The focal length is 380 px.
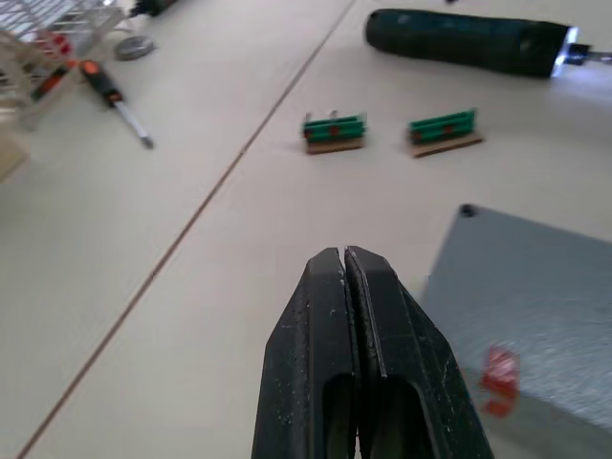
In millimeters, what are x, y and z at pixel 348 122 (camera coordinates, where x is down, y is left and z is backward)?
(-79, -31, -280)

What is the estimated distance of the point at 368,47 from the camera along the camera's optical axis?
0.379 metres

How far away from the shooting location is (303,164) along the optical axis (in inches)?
11.12

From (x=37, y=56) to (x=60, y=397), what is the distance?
1.127 ft

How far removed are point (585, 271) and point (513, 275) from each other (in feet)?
0.083

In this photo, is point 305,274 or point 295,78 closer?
point 305,274

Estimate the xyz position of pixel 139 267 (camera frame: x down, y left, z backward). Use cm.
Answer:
(2.5, 11.0, -24.6)

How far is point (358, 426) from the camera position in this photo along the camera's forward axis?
0.211 ft

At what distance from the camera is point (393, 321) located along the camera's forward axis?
2.59 inches

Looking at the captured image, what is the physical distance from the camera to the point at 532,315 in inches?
5.14

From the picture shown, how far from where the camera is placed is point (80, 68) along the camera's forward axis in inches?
15.04

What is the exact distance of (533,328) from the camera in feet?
0.419

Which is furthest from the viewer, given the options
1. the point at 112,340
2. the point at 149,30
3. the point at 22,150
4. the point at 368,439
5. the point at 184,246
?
the point at 149,30

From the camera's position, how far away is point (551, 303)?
0.132m

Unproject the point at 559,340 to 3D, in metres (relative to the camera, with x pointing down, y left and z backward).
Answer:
(0.037, -0.084, -0.123)

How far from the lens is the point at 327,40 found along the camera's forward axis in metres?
0.407

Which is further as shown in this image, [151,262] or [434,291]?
[151,262]

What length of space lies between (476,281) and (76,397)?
0.206 meters

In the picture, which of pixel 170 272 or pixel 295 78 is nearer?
pixel 170 272

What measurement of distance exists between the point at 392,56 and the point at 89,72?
30.2 cm

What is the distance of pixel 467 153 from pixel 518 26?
11.7 centimetres

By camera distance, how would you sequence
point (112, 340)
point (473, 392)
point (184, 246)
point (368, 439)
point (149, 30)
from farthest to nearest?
point (149, 30), point (184, 246), point (112, 340), point (473, 392), point (368, 439)

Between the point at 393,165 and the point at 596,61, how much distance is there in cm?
20.3
